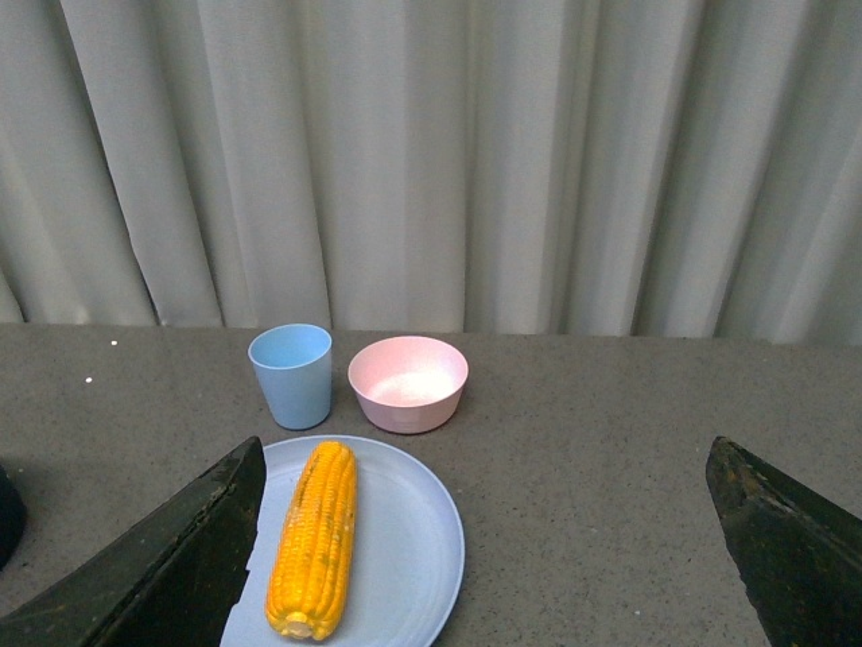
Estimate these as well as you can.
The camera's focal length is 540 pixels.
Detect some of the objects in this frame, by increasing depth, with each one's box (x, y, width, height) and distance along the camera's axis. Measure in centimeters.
1. yellow corn cob: [265, 441, 92, 199]; 32.7 cm
2. light blue plate: [221, 435, 244, 212]; 39.3 cm
3. black round object: [0, 465, 26, 104]; 41.9 cm
4. blue cup: [248, 324, 83, 106]; 54.0 cm
5. pink bowl: [347, 336, 122, 98]; 58.2 cm
6. gray curtain: [0, 0, 862, 344]; 59.4 cm

